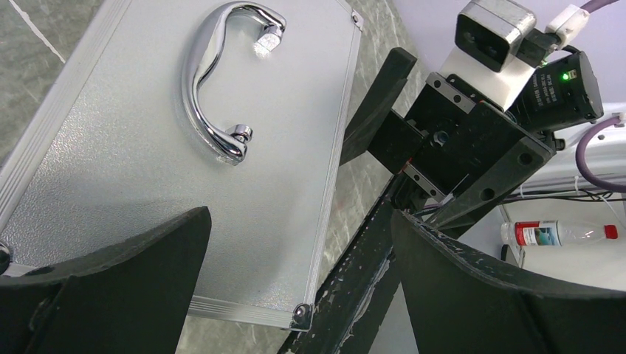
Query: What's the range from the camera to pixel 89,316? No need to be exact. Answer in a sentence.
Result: It's 0.07 meters away.
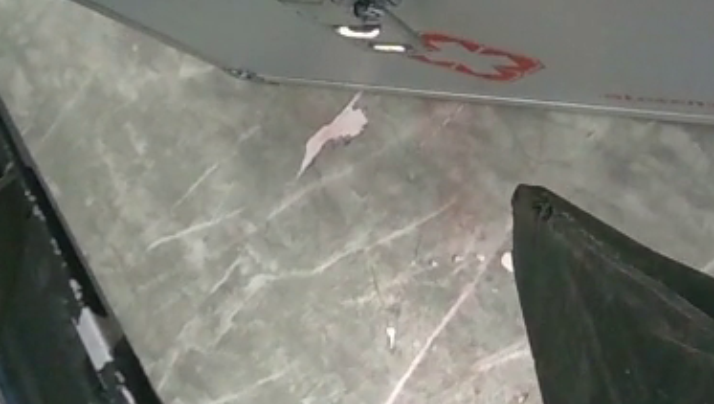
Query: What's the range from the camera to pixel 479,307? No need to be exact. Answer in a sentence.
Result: It's 0.26 meters away.
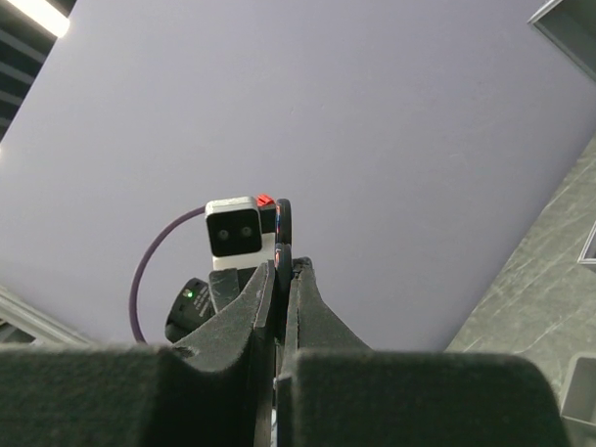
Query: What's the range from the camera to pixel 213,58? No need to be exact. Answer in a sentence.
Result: It's 0.72 meters away.
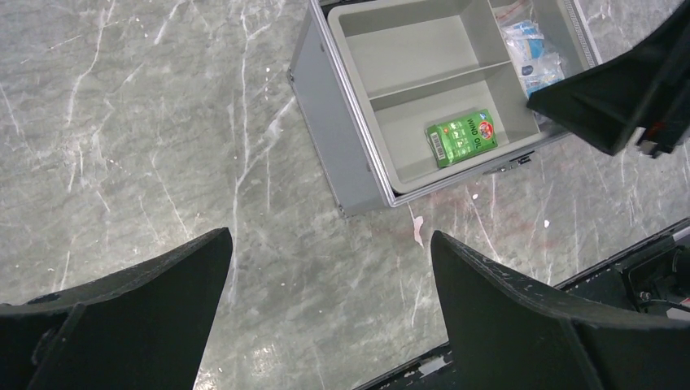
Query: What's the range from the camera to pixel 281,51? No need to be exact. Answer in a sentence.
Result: It's 0.35 meters away.
